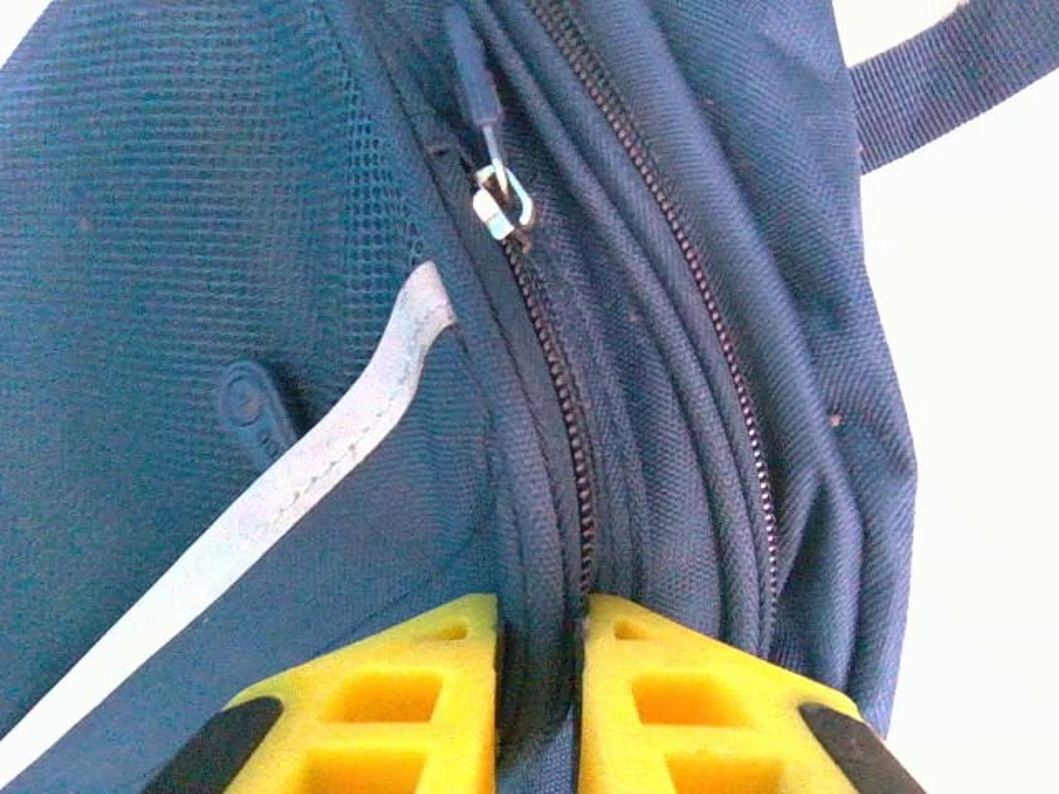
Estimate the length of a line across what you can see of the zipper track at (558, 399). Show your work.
Actual size ≈ 4.3 cm
Edge pixels: (526, 256), (594, 556)
Size in the image = √((594 − 526)² + (556 − 256)²) = 308 px
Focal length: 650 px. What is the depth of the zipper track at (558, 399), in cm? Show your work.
Distance from the camera = focal length × actual size / size in the image = 650 × 4.3 / 308 = 9.1 cm
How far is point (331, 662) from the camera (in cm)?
7.0
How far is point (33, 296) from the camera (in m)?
0.122
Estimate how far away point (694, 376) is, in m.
0.094
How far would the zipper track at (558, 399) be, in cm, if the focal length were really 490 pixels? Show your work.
Distance from the camera = focal length × actual size / size in the image = 490 × 4.3 / 308 = 6.8 cm
